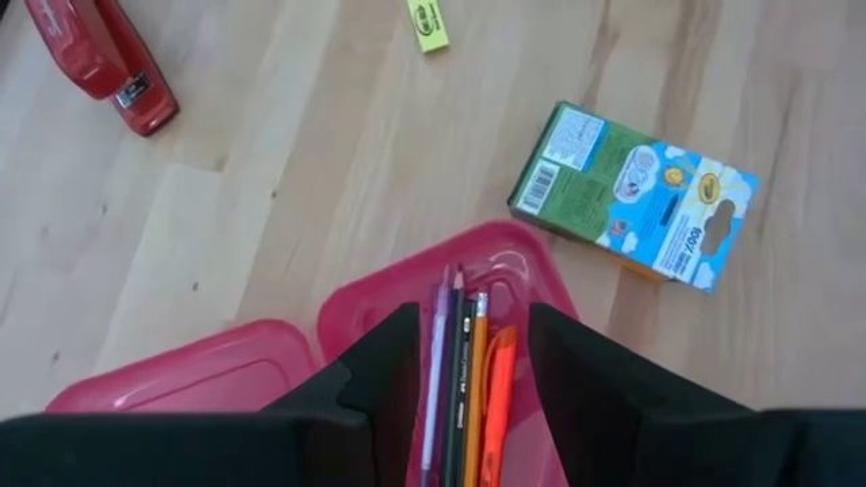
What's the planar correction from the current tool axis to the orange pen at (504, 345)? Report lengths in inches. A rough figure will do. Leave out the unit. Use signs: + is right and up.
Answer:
[1, -3]
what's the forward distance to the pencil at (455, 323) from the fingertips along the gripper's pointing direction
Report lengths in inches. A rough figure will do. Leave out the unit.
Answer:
5
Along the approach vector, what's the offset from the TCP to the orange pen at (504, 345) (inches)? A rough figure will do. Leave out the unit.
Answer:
5
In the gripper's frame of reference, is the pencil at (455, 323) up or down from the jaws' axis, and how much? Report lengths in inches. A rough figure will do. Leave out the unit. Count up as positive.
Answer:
-3
